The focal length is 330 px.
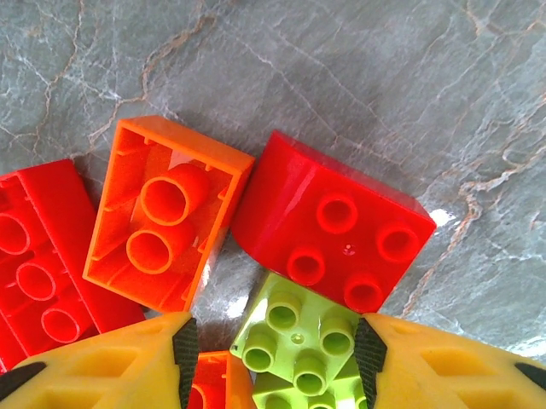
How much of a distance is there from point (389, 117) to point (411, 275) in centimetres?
5.0

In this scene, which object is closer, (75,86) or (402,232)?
(402,232)

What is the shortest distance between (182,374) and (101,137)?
0.07 meters

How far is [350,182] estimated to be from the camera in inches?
3.08

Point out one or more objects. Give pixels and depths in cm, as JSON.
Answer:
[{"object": "upturned orange brick", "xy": [166, 214], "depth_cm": 8.7}, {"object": "red brick", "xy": [333, 225], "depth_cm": 8.0}, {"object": "small green brick", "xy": [303, 342], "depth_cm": 9.7}]

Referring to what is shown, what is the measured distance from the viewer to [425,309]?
4.22 inches

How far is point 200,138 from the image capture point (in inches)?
3.68

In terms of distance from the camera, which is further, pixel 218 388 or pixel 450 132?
pixel 218 388

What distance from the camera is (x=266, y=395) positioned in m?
0.12

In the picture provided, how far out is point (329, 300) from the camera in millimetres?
91

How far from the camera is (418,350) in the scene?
6.8 centimetres

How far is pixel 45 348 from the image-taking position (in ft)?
0.36

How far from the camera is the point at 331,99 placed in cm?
9.2

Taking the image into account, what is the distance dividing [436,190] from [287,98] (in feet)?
0.16

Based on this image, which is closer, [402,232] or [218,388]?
[402,232]

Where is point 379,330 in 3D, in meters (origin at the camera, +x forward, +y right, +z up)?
(0.079, 0.024, -0.030)

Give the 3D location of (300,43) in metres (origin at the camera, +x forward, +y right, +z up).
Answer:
(0.089, 0.006, 0.042)

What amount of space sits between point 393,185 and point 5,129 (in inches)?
4.95
